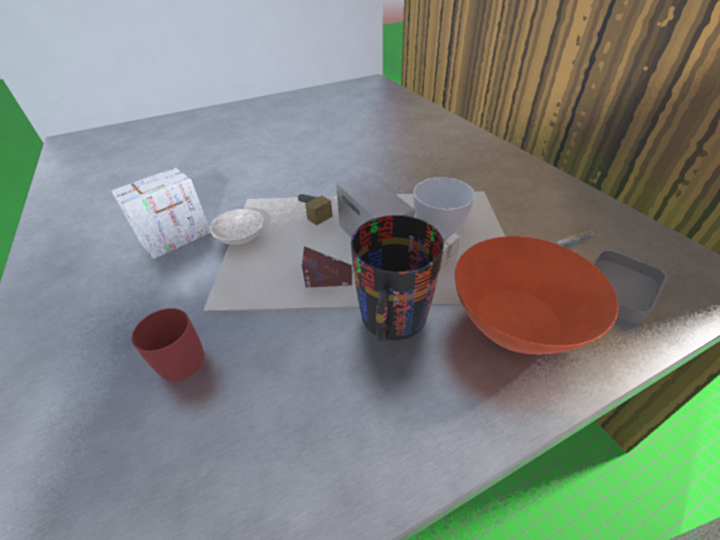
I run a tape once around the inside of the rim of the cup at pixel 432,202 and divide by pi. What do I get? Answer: 0.085 m
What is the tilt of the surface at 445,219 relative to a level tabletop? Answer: 83 deg
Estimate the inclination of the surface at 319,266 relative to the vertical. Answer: 59 deg
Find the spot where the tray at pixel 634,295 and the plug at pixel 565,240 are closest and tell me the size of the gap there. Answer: 0.042 m
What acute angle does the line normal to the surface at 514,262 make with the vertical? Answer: 59 deg
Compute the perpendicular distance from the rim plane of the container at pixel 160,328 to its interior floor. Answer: 0.055 m
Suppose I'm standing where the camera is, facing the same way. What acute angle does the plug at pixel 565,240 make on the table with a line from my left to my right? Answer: 22 deg
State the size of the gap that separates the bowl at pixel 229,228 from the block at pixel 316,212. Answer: 0.069 m
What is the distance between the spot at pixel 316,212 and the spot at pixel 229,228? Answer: 0.143 m
